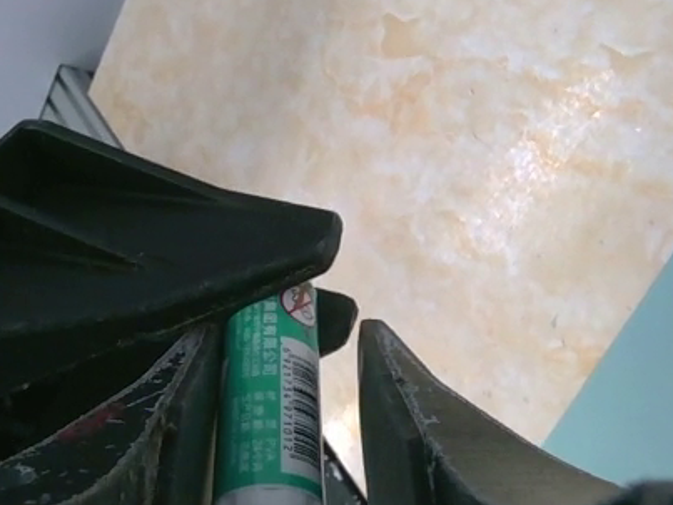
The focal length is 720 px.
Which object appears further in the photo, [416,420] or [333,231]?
[333,231]

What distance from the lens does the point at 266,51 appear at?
0.550 m

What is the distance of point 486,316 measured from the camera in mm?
419

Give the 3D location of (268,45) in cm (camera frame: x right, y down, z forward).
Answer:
(-5.3, -15.8, 54.8)

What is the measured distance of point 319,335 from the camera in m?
0.162

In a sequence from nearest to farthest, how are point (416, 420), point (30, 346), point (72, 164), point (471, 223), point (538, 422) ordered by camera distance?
point (416, 420)
point (30, 346)
point (72, 164)
point (538, 422)
point (471, 223)

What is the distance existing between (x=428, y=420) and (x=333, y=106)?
1.407 ft

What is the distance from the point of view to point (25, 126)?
0.527 feet

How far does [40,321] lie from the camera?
12.9 cm

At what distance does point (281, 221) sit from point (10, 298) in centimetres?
5.5

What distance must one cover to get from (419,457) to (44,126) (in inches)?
4.78

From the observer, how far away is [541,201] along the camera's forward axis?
39.7 cm

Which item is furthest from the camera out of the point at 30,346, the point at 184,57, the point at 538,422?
the point at 184,57

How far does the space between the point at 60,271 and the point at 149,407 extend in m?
0.061

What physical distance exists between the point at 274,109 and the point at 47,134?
391 mm

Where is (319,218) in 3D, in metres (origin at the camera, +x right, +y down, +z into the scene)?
(-0.004, -0.007, 0.147)

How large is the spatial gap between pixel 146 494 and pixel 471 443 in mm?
37

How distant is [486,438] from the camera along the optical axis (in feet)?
0.284

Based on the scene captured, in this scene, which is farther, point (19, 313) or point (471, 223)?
point (471, 223)

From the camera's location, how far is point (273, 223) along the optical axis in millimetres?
147

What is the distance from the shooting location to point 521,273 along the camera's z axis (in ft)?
1.327

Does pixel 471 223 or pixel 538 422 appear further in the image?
pixel 471 223

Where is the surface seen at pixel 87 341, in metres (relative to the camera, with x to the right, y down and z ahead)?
(-0.046, 0.017, 0.133)
